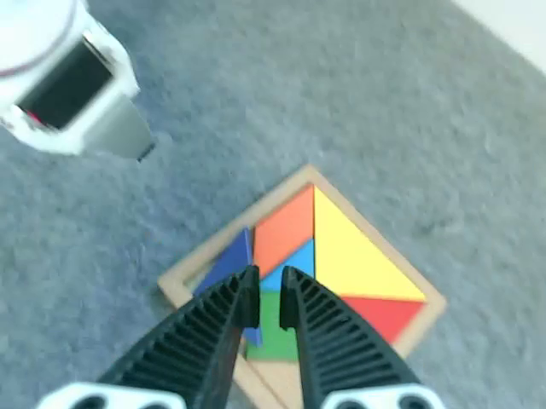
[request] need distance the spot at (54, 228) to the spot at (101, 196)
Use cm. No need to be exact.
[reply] I get 3 centimetres.
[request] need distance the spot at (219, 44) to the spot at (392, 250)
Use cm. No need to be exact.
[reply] I get 20 centimetres.
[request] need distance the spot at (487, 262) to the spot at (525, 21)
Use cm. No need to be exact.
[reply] I get 25 centimetres.
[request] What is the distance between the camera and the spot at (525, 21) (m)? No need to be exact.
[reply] Roughly 0.36 metres.
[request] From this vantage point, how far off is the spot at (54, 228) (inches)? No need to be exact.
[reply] 8 inches or so.
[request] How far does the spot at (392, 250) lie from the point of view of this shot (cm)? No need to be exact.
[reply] I'd say 24 centimetres.
